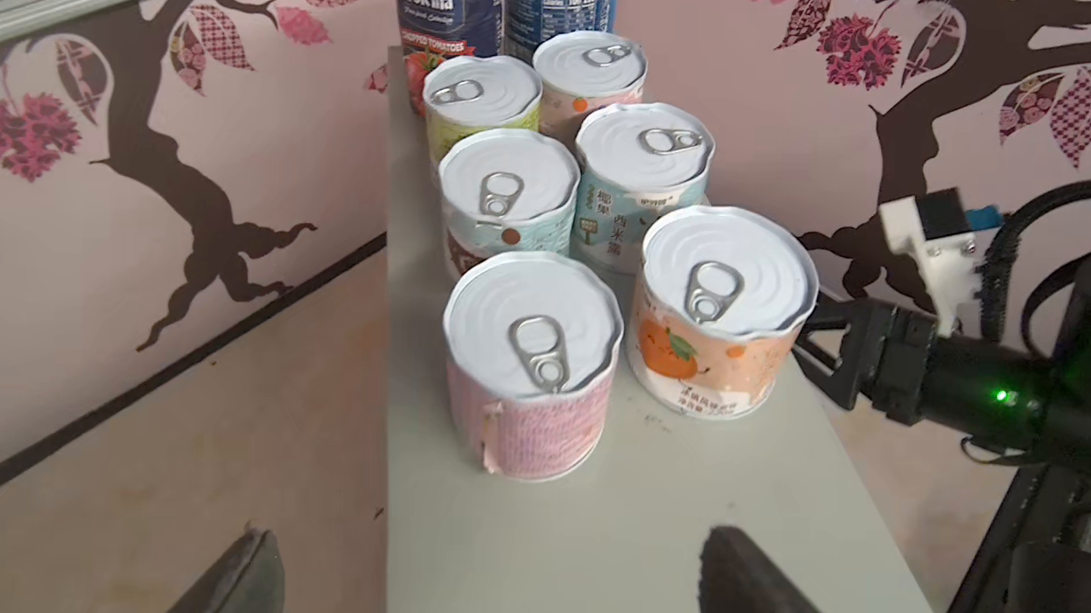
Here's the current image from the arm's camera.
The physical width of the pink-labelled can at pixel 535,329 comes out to 6.8 cm.
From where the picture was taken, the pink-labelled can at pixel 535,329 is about 24.5 cm away.
